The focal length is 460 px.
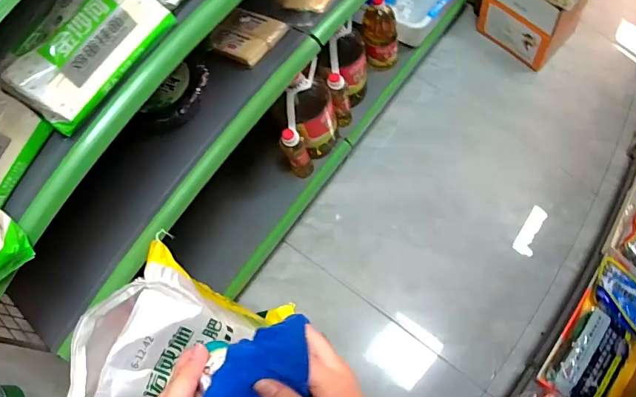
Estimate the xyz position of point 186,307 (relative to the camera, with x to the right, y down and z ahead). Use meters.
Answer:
(-0.242, 0.199, 0.799)

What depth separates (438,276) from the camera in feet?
4.379

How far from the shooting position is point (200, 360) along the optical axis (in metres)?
0.340

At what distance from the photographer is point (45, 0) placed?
0.553m

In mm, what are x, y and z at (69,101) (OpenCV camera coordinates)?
(-330, -145, 547)

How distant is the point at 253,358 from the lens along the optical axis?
0.310m

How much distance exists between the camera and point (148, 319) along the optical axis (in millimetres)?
777

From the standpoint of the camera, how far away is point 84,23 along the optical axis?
1.736ft

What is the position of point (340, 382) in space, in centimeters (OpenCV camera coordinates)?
(2.0, 14.0, 33.0)

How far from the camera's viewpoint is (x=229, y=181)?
1.253 meters

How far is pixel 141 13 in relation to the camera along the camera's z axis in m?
0.591

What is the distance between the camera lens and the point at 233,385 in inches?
11.99
